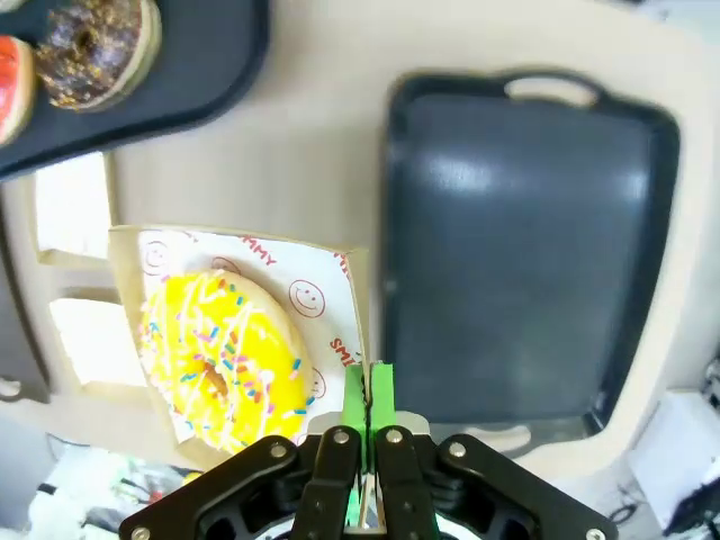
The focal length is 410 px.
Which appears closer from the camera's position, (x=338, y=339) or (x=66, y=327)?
(x=338, y=339)

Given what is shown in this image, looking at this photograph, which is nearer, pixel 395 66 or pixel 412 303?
pixel 395 66

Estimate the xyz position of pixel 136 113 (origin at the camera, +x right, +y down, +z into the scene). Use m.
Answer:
(-0.216, -0.160, 0.330)

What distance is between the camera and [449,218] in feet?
1.164

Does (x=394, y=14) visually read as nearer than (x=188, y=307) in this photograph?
No

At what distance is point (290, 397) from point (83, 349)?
444 millimetres

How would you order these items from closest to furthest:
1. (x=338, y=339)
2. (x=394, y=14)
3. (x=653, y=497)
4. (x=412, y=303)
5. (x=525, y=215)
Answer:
(x=338, y=339)
(x=394, y=14)
(x=525, y=215)
(x=412, y=303)
(x=653, y=497)

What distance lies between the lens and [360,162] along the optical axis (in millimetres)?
345

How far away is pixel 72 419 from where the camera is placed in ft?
1.651

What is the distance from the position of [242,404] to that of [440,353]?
11.17 inches

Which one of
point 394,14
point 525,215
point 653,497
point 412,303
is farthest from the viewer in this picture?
point 653,497

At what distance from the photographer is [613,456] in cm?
47.8

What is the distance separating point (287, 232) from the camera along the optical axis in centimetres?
37.2

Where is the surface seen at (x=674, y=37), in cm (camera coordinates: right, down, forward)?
(31.9, -24.5, 27.1)

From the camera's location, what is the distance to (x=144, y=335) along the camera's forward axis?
16.5 centimetres

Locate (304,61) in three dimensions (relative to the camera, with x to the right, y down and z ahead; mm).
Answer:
(-48, -185, 312)

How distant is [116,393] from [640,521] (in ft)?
9.735

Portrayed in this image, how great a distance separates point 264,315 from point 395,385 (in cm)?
30.8

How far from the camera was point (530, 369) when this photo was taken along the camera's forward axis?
1.356 feet

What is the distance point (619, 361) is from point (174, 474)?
0.813 meters

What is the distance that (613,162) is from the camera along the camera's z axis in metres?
0.324

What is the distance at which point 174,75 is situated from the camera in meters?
0.317

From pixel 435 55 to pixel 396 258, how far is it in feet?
0.604
